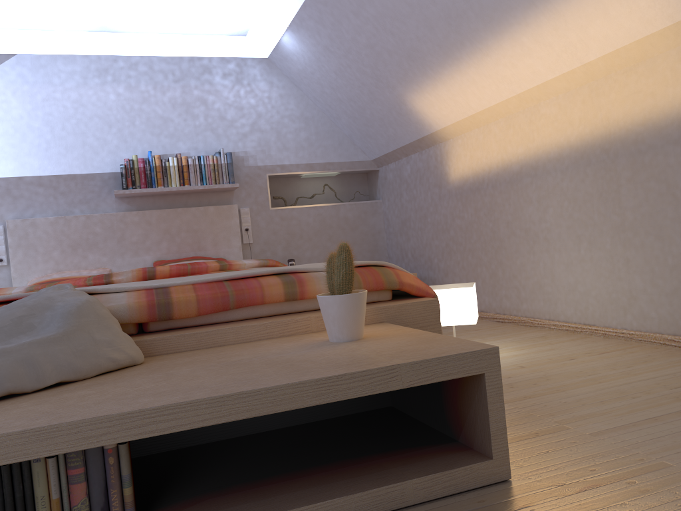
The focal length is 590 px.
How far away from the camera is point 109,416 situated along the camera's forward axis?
1058 millimetres

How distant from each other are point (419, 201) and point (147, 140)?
2173 millimetres

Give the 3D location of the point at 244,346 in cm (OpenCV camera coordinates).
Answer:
(-28, 26, 171)

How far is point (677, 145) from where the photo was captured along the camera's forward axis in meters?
2.43

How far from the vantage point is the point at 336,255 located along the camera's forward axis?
5.34 ft

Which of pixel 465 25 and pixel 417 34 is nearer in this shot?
pixel 465 25

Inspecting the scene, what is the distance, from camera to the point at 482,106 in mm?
3549

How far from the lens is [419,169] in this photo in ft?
14.9

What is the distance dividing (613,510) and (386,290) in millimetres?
1080

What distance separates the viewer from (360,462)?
4.56ft

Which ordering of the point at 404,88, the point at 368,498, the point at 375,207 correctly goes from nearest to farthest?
the point at 368,498, the point at 404,88, the point at 375,207

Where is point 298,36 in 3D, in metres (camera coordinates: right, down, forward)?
(-0.31, -1.60, 4.32)

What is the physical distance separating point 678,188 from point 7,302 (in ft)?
8.36

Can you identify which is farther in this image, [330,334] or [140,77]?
[140,77]

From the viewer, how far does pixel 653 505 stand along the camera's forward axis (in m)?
1.16

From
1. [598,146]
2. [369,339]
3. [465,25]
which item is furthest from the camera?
[465,25]

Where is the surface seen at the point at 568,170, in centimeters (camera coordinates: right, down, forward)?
(117, -44, 303)

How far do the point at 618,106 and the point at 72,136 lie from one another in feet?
12.2

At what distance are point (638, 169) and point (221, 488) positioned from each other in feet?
7.38

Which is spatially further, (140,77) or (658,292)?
(140,77)

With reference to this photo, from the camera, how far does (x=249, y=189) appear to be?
4857mm

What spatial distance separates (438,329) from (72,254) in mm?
3256

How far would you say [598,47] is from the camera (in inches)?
104
